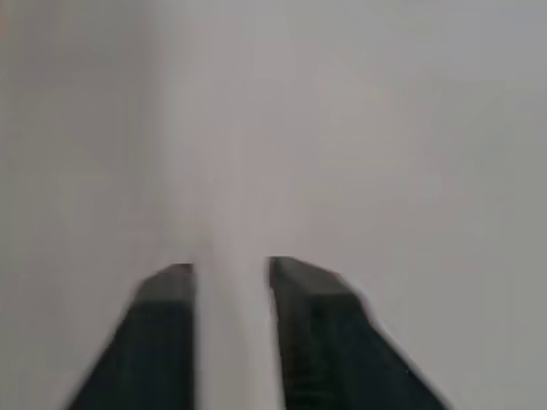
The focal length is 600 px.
The z-distance from the camera to the point at x=326, y=299 is 3.0 in.
The point at x=134, y=174 lies at a distance from the point at x=329, y=334 of about 3.9 in.
The actual distance between the point at x=326, y=299 and the point at x=285, y=397 is close to 0.6 in.
In the comparison between the point at x=134, y=174 and the point at x=275, y=273, the closer to the camera is the point at x=275, y=273.
From the lens, the point at x=179, y=275 is about 3.4 in away.
The point at x=329, y=334 appears at a camera distance of 2.8 in.
